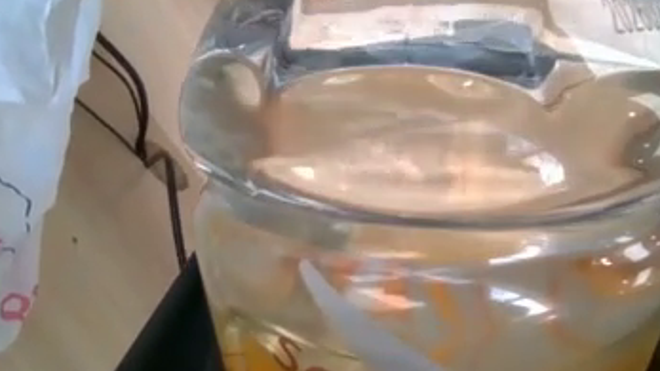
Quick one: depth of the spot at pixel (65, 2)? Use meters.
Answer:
About 0.272 meters.
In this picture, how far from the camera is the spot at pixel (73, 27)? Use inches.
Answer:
About 10.6 inches.
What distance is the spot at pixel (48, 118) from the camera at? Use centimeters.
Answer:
About 23.1 centimeters.
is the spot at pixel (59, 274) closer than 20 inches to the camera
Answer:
Yes.
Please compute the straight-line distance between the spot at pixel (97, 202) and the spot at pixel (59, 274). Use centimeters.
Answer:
About 6.8 centimeters.
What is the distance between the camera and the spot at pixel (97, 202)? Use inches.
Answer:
About 13.4 inches.
